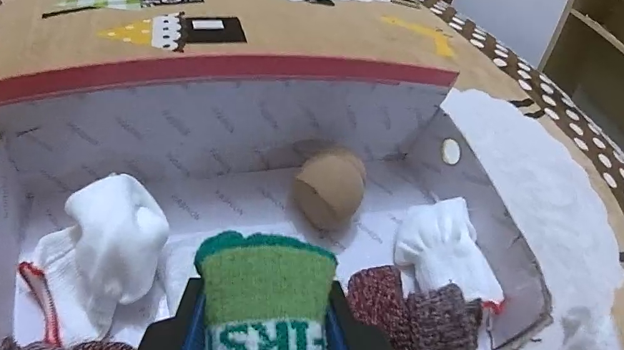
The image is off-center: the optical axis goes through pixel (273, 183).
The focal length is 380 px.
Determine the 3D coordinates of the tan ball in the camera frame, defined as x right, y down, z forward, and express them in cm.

(3.8, -0.3, 20.5)

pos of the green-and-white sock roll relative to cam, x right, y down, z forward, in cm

(0.2, 3.2, 9.6)

